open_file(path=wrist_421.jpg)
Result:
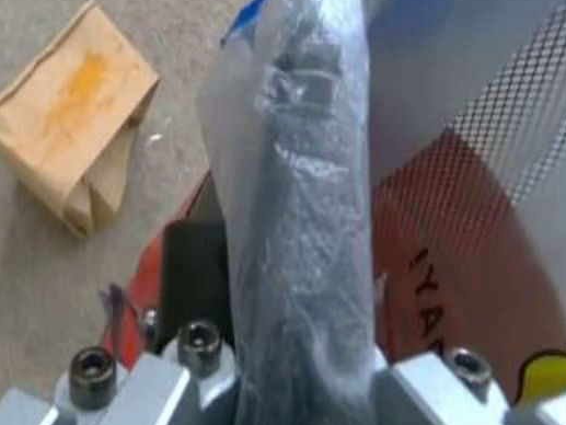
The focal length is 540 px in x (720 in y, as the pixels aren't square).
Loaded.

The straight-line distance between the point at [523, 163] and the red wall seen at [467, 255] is 3 centimetres.
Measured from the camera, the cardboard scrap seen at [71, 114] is 39 centimetres away.
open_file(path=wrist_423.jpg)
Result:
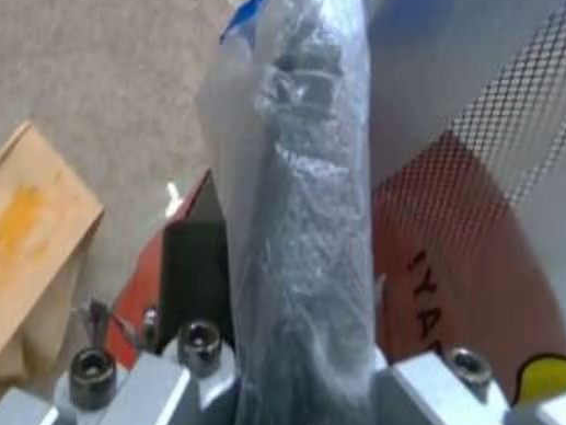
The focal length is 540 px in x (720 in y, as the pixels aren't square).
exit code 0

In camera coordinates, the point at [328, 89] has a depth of 10 centimetres.
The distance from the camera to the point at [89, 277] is 43 centimetres.
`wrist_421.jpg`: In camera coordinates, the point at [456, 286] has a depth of 23 centimetres.
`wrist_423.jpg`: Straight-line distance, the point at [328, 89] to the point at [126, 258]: 38 centimetres.
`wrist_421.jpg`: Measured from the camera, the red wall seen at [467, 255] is 22 centimetres away.
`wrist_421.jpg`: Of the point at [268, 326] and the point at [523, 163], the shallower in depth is the point at [268, 326].
